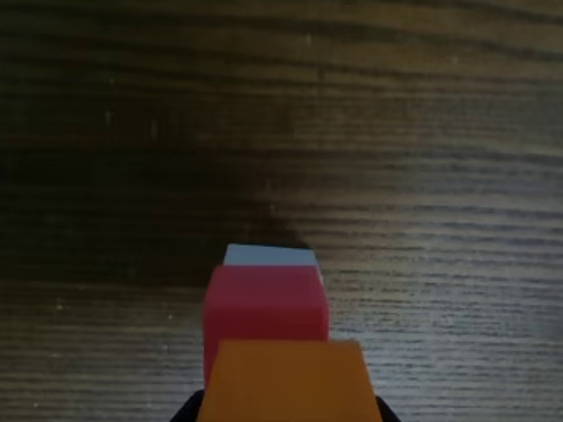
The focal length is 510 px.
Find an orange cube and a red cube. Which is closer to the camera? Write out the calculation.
Orange cube: at (288, 416), depth ~ 6.9 cm
Red cube: at (266, 302), depth ~ 10.3 cm
Comparison: 6.9 < 10.3
Answer: orange cube
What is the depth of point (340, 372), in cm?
7.8
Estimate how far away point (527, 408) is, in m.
0.171
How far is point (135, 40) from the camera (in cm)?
14.0
